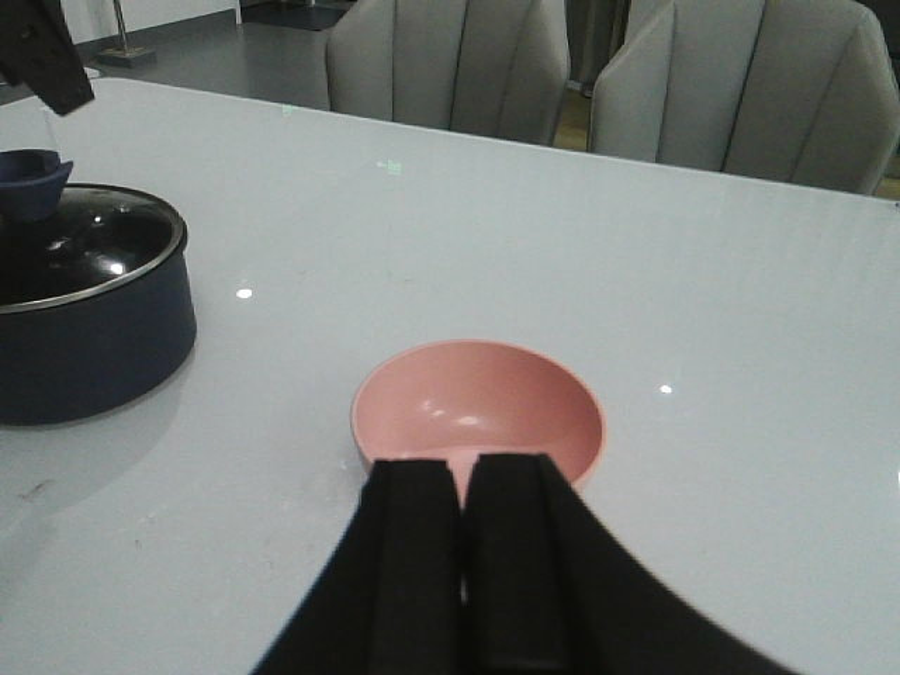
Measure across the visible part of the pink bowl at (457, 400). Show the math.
Physical span ≈ 13.3 cm
Edges: (352, 418), (602, 418)
Span in the image = 602 − 352 = 250 px
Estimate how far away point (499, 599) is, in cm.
8.1
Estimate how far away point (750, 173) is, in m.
1.220
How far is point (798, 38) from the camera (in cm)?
114.1
